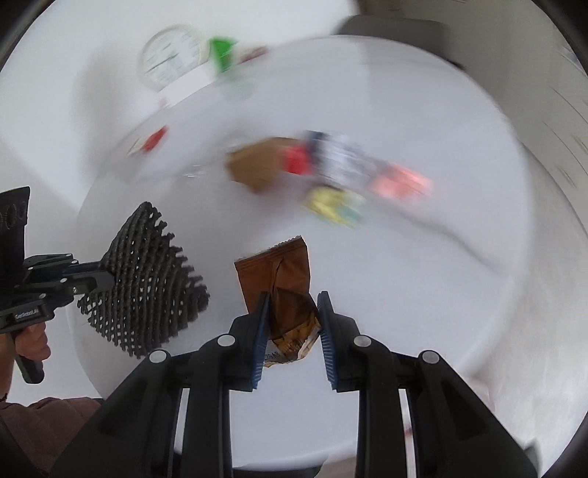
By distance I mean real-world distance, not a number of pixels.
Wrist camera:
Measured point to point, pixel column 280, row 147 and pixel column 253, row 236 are 0.108 m apart.
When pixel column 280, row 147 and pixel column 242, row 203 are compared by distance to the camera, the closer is pixel column 280, row 147.
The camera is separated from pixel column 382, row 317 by 0.185 m.
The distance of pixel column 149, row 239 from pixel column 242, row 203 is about 0.155 m.
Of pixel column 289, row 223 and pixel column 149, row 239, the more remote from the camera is pixel column 289, row 223.
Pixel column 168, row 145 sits 0.467 m from the camera.
